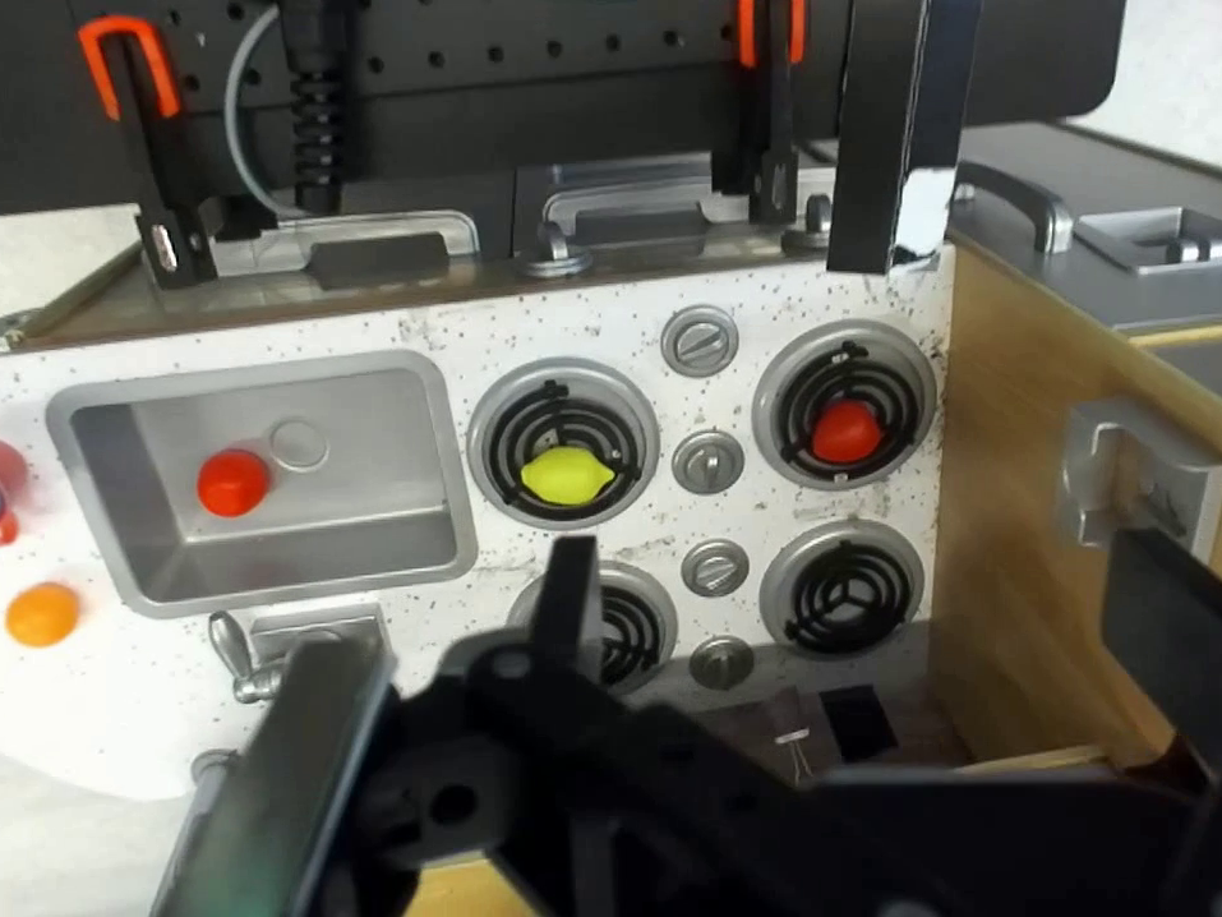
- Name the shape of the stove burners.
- Round, with coiled rings
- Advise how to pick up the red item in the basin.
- Lower the gripper from above, close gently around its sides, and lift it straight up clear of the basin walls.
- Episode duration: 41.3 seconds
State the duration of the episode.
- 41.3 seconds
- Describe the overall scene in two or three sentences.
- A toy kitchen with a speckled white countertop is seen from above, with a grey basin on the left and black coil burners on the right. Several colourful toy food-like items are scattered over it. Black robot or gripper parts fill much of the foreground.
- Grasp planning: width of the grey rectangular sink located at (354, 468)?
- ~25.5 centimeters.
